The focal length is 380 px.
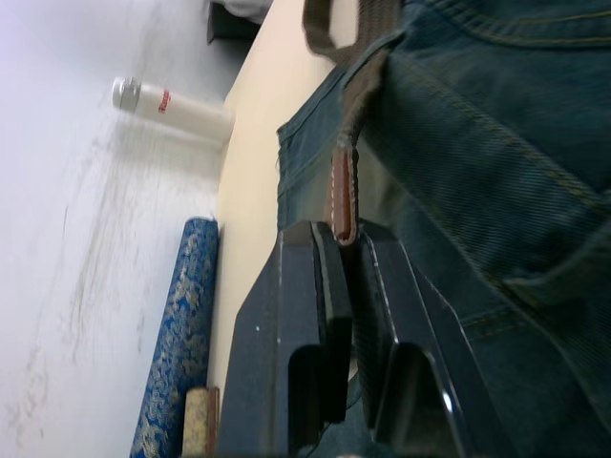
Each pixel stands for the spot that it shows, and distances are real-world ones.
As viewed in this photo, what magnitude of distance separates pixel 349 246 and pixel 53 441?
57.1cm

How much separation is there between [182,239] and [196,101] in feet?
0.878

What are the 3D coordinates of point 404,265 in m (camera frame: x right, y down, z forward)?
(0.019, 0.007, 0.071)

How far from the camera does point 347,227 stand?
80 millimetres

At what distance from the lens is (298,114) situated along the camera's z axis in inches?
16.00

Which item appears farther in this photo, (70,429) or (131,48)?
(131,48)

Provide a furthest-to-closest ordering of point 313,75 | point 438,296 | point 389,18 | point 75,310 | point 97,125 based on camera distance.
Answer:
1. point 97,125
2. point 75,310
3. point 313,75
4. point 389,18
5. point 438,296

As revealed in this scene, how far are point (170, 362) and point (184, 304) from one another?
0.265 feet

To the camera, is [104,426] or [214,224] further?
[214,224]

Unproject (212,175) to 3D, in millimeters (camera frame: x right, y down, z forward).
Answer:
(-175, -102, 732)

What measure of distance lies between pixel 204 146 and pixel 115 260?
0.932 ft

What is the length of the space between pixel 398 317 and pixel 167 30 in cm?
96.5

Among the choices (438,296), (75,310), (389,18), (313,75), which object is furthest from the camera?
(75,310)

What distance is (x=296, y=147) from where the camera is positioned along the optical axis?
39.9cm

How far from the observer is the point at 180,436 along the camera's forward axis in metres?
0.473

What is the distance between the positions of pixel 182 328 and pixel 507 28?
19.95 inches

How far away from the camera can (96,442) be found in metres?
0.483

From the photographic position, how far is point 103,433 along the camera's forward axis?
0.490 m

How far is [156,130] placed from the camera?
724mm

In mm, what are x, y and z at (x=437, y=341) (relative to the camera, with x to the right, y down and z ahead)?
(22, 19, 61)

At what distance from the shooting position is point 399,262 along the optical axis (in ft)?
0.234

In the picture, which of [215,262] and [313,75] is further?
[215,262]

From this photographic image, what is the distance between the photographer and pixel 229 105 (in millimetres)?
793
